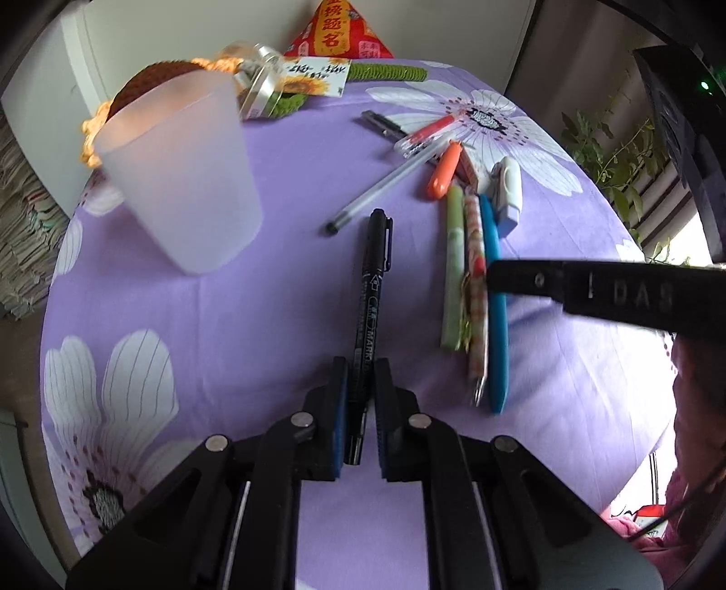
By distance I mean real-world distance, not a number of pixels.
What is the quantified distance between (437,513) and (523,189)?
242 millimetres

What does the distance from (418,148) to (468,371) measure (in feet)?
0.545

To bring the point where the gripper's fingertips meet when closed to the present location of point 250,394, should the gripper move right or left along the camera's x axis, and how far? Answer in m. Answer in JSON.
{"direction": "left", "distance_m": 0.053}

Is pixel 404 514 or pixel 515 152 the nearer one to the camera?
pixel 404 514

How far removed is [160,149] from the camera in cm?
7.1

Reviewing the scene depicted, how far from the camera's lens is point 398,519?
0.318 feet

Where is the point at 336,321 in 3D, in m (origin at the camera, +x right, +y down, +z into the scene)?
(-0.014, 0.012, 0.138)

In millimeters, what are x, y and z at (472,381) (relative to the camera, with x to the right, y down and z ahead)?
(53, 42, 126)

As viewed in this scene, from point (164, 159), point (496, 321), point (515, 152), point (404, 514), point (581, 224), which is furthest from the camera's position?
point (515, 152)

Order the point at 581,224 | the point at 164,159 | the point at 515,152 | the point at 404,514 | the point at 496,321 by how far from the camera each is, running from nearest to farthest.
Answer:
the point at 164,159 → the point at 404,514 → the point at 496,321 → the point at 581,224 → the point at 515,152

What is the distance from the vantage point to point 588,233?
0.615 ft

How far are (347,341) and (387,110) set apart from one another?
236 millimetres

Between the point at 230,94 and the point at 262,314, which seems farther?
the point at 262,314

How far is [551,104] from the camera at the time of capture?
52.6 cm

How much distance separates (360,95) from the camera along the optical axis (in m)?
0.246

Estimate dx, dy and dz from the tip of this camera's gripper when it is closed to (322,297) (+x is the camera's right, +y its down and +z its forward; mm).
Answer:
(-22, -34, 12)

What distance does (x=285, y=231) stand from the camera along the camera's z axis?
16.0 cm

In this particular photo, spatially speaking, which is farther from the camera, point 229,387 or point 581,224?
point 581,224

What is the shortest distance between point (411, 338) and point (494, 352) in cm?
4.3

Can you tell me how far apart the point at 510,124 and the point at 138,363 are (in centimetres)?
42.4

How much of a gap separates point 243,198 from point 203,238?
0.030 metres

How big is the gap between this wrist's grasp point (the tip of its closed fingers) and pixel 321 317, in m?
0.033

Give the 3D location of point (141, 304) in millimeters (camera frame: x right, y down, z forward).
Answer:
(-137, 5, 131)

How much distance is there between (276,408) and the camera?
0.116 meters

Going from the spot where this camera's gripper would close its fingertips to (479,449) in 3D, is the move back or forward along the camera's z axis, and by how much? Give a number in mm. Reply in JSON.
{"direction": "back", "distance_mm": 63}

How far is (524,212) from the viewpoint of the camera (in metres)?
0.187

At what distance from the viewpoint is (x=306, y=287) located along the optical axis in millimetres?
145
